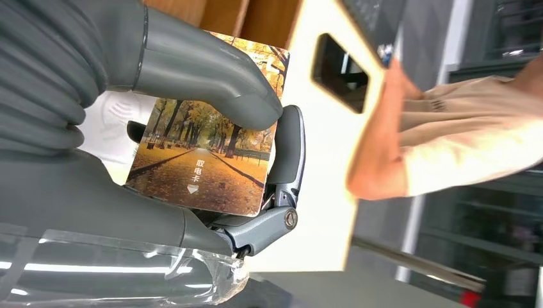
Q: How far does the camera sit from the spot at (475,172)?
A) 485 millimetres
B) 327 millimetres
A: A
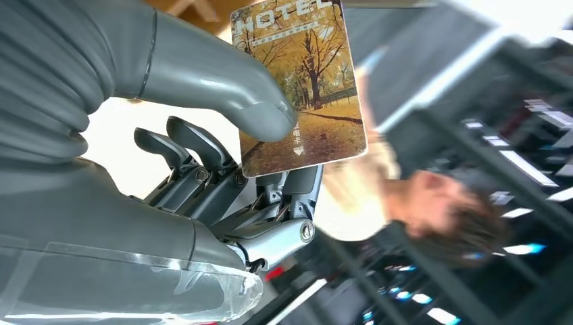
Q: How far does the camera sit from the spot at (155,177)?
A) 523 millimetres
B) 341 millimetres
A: A
